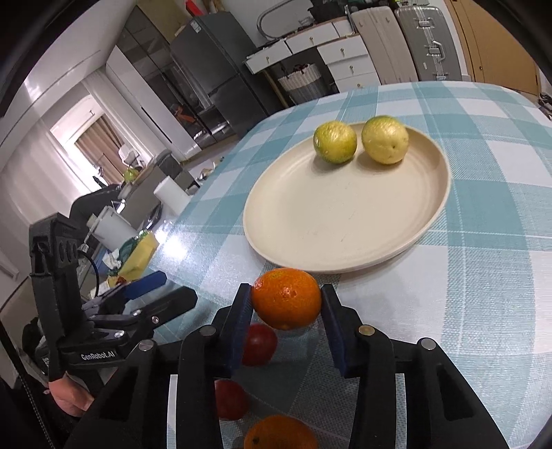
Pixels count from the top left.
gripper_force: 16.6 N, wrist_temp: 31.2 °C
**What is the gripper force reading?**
16.6 N

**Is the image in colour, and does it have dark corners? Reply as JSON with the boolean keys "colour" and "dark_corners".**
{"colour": true, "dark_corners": true}

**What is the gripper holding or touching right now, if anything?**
An orange, round fruit

**What's the distance to the spot at pixel (x=129, y=150) from the camera position?**
2.85 m

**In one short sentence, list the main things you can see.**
There is a robot gripper, a pale round dish with two yellow-green fruits, orange and red round fruits or vegetables, a checked tablecloth, suitcases and white drawers.

